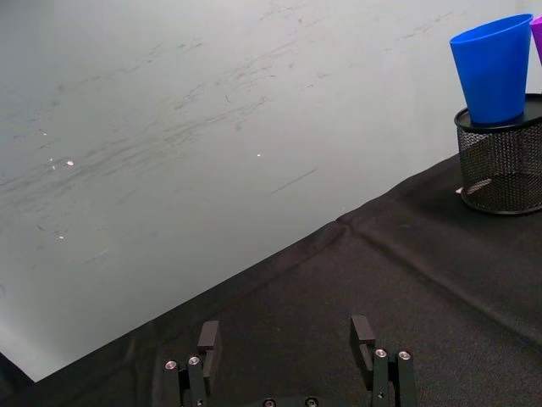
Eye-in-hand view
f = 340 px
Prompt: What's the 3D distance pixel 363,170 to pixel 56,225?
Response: 65.1 cm.

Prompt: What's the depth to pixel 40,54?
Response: 52.2 cm.

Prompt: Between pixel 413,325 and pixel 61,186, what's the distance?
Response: 59.3 cm.

